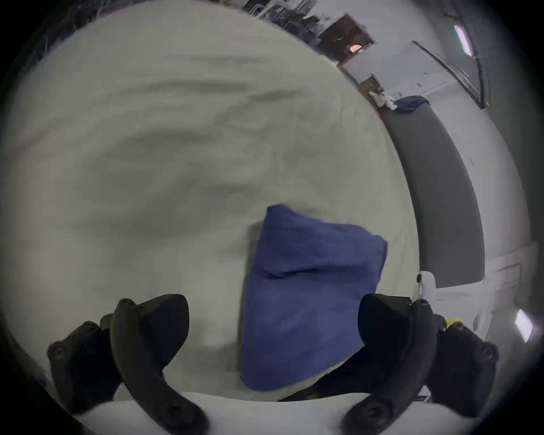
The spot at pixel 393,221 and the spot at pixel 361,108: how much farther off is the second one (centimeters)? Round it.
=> Approximately 16 cm.
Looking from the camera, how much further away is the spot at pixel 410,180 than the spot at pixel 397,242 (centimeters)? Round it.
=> Approximately 38 cm.
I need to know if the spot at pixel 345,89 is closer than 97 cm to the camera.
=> Yes.
